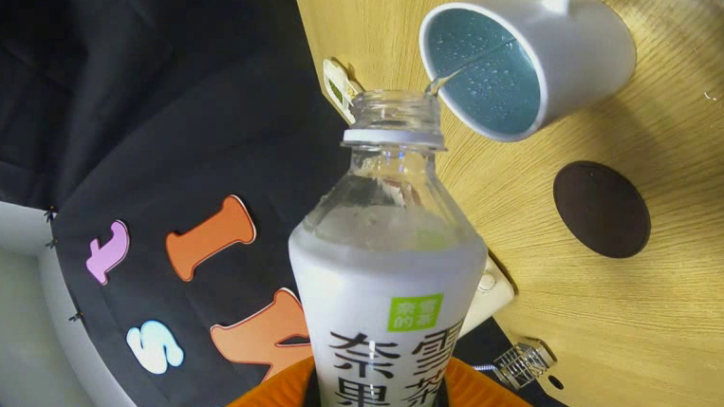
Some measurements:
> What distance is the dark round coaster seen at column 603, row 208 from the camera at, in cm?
17.8
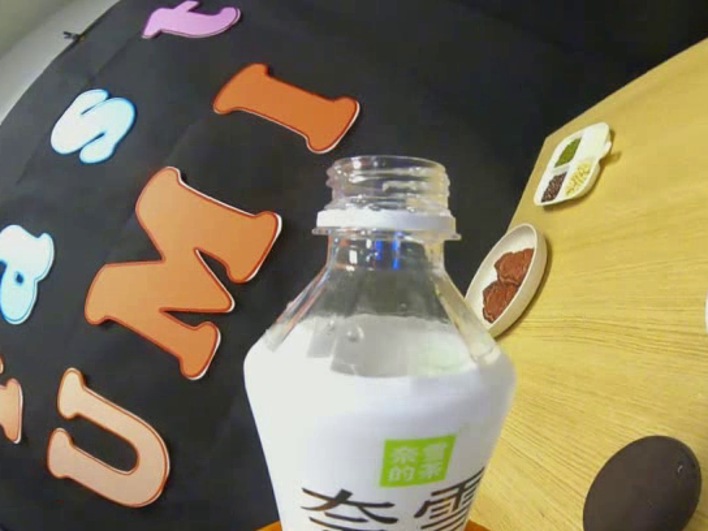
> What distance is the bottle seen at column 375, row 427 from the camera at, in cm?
6.4
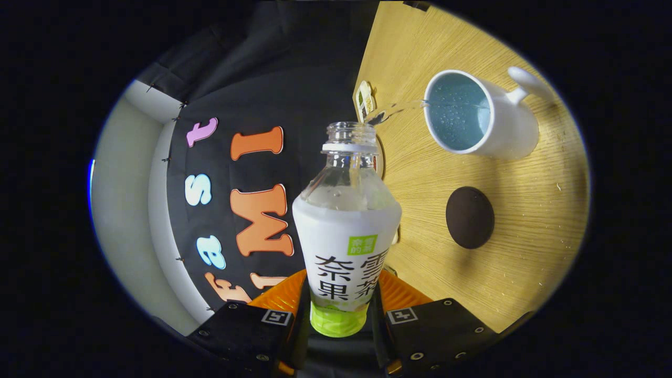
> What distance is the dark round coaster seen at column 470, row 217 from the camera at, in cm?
17.8
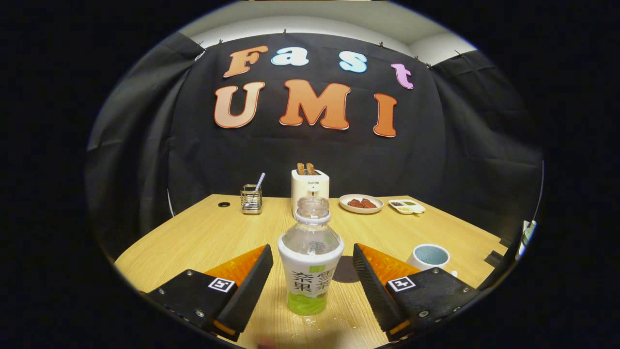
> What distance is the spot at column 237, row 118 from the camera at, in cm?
62.6
